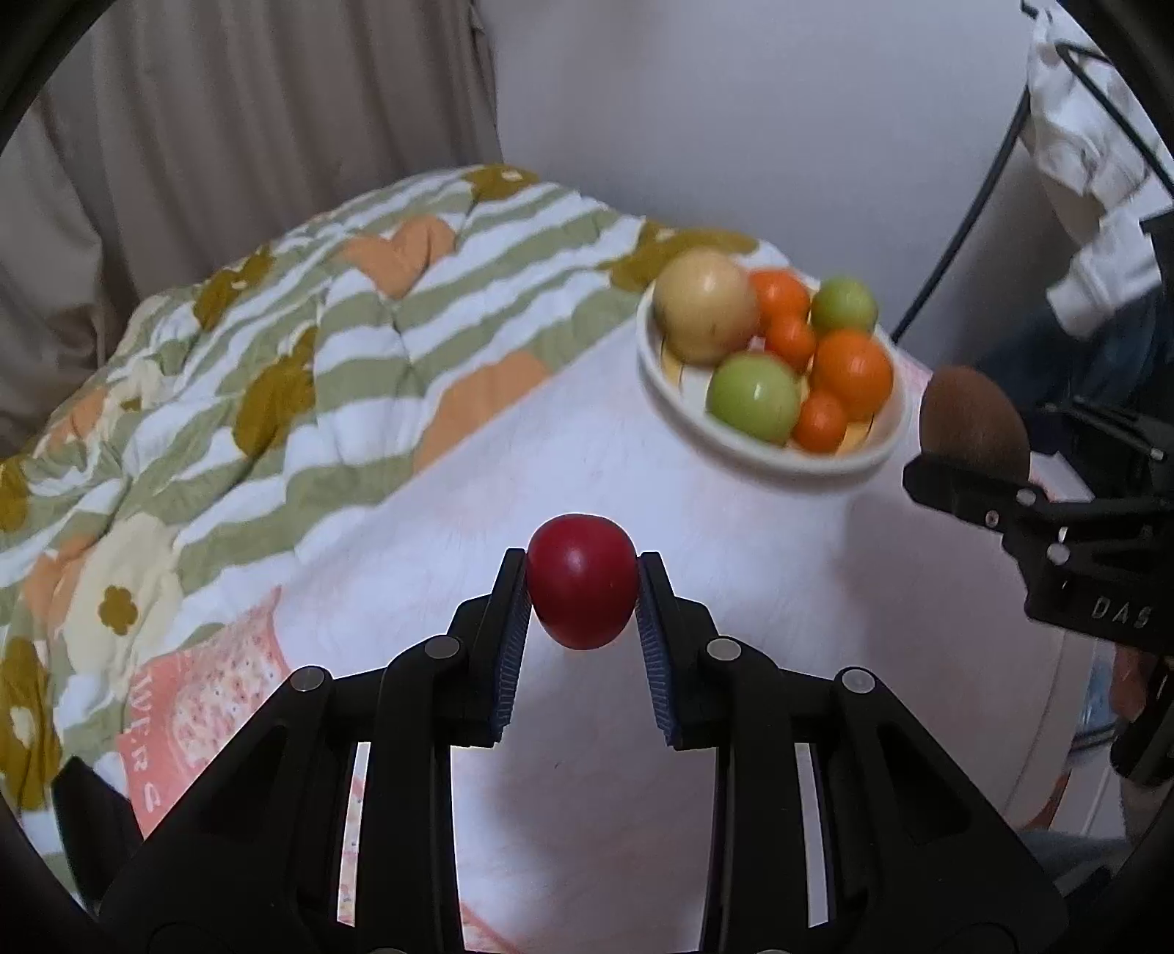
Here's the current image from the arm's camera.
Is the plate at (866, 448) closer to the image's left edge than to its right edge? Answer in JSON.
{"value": "no"}
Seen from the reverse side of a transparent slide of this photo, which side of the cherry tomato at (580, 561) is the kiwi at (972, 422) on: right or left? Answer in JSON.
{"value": "left"}
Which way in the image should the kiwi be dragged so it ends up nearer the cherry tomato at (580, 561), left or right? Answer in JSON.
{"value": "left"}
